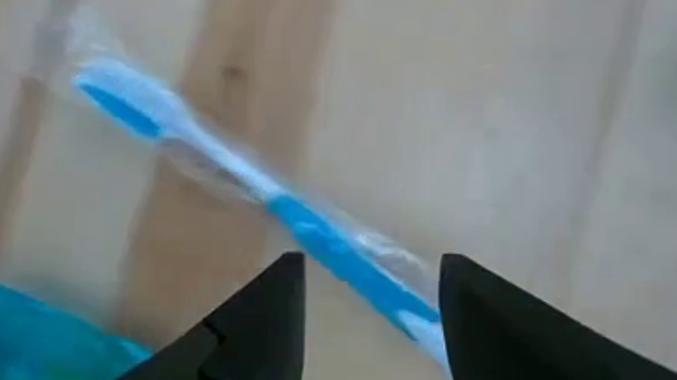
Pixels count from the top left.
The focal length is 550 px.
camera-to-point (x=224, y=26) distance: 16 centimetres
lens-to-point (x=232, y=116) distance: 17 centimetres
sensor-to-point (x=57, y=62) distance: 16 centimetres
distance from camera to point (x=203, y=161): 16 centimetres
